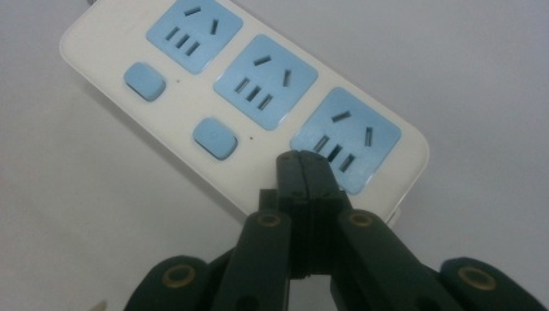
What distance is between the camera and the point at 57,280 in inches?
5.32

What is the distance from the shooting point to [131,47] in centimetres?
12.7

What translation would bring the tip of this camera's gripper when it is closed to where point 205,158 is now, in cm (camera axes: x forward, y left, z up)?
(0.2, 3.7, 0.5)

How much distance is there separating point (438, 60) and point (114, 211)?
0.19m

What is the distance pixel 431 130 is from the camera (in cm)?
14.2

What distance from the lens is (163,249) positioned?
0.447 feet

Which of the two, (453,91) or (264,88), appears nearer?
(264,88)

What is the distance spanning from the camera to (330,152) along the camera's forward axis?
0.11 meters

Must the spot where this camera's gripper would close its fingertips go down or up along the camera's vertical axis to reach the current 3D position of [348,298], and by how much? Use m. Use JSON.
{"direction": "down", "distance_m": 0.027}

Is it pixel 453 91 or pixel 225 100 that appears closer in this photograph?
pixel 225 100

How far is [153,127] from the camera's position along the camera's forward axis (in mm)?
119

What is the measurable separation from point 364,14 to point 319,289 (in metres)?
0.14

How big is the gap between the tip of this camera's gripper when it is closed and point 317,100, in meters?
0.03

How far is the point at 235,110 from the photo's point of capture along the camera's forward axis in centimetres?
11.8

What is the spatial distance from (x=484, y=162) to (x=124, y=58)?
0.18 metres

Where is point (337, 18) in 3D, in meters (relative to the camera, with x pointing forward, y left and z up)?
(0.157, -0.035, 0.076)

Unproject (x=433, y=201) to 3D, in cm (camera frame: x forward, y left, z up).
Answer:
(13.5, -7.7, -2.2)

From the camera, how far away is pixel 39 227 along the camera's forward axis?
14.1cm

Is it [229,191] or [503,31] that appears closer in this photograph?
[229,191]

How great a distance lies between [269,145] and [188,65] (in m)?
0.05

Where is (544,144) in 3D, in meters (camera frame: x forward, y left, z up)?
(0.138, -0.134, 0.005)

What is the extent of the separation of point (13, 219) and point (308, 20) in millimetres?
187

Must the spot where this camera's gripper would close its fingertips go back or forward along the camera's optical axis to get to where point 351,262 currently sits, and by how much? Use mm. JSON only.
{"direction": "back", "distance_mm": 49}

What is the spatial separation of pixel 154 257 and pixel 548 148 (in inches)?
7.87

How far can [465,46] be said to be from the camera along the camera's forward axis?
0.493 ft
